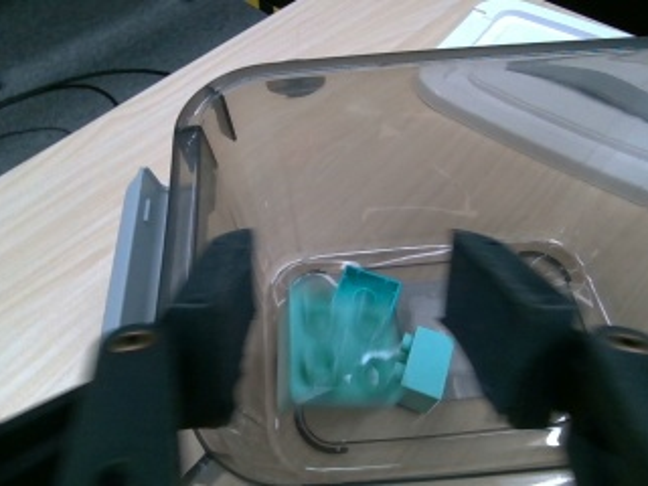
Query: Kindly provide the distance between the spot at pixel (341, 432) and the spot at pixel (33, 67). In metres, please.
Result: Around 1.652 m.
Query: Am I right that the spot at pixel (278, 39) is closer to the camera than the spot at pixel (229, 90), or not? Return a boolean.
Result: false
Query: How far does the camera sit from the spot at pixel (436, 215) (metres)?
Result: Its depth is about 0.264 m.
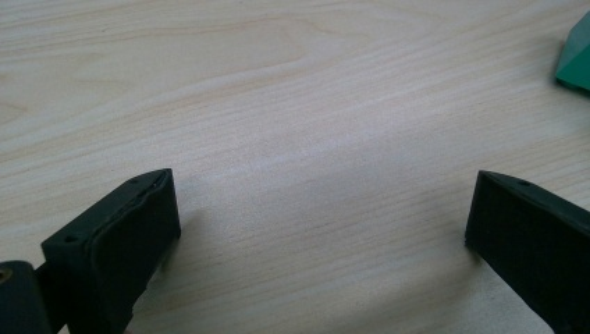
Query: Kindly provide the distance between the spot at pixel (480, 41) and the spot at pixel (407, 191). In metres, please.
Result: Around 0.085 m.
Query: Am I right that the spot at pixel (407, 191) is closer to the camera than the spot at pixel (238, 88), or not? Return a boolean.
Result: true
Query: How far does the camera sit from the spot at pixel (354, 224) (metres)?
Result: Its depth is about 0.099 m.
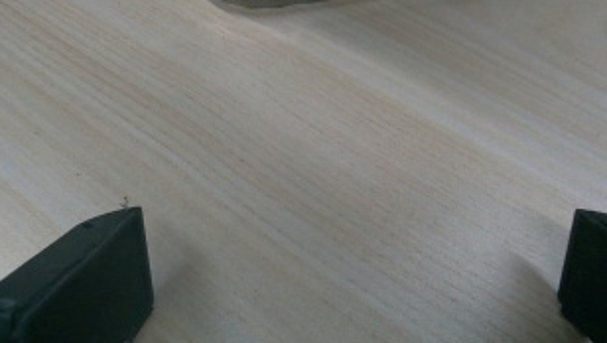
Query: Kindly provide the distance between the spot at pixel (194, 115) and the spot at pixel (521, 8). In metres, please.
Result: Around 0.111 m.
Query: Am I right that the spot at pixel (521, 8) is closer to the camera than the spot at pixel (590, 278), or not? Return a boolean.
Result: false
Query: How far does the camera sit from the spot at pixel (598, 36) (metres)?
Result: Its depth is about 0.135 m.
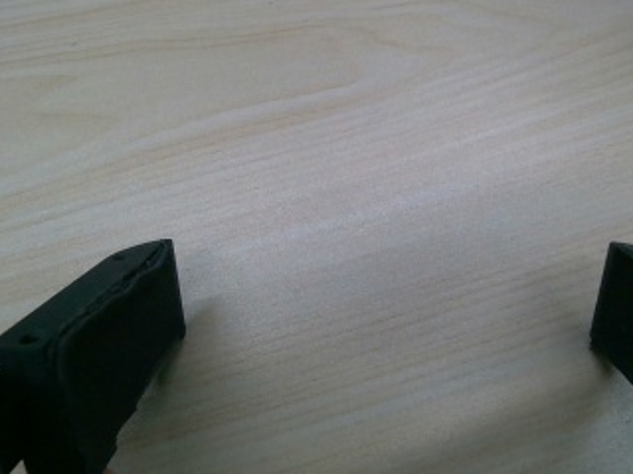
Query: Kindly provide the distance between the spot at pixel (408, 417) and the spot at pixel (461, 441). In metres, please.
Result: Around 0.012 m.
Query: How far does the camera sit from the spot at pixel (149, 131) (metres)?
Result: Its depth is about 0.128 m.
